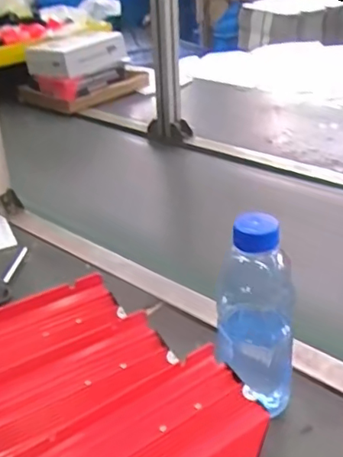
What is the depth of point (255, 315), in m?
0.526
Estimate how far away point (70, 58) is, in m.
1.514
